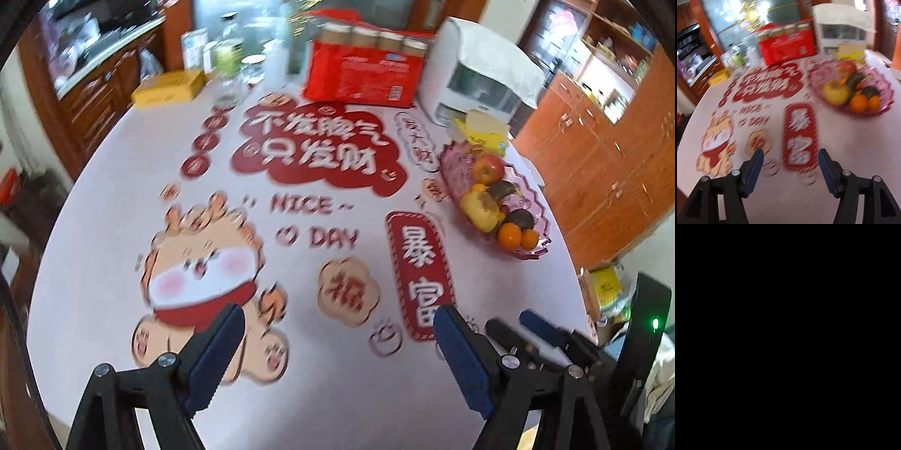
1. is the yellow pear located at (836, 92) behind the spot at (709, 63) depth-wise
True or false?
False
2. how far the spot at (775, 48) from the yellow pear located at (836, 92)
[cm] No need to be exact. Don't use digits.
Forty-two centimetres
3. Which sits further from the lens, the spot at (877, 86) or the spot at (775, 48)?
The spot at (775, 48)
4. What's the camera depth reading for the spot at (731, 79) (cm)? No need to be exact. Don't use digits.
Sixty-three centimetres
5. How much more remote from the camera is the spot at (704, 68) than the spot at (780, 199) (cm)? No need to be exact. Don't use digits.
One hundred seven centimetres
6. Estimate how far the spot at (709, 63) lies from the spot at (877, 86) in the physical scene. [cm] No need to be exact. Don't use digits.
Two hundred two centimetres
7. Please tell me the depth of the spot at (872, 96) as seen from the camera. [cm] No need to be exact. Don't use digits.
Twenty-two centimetres
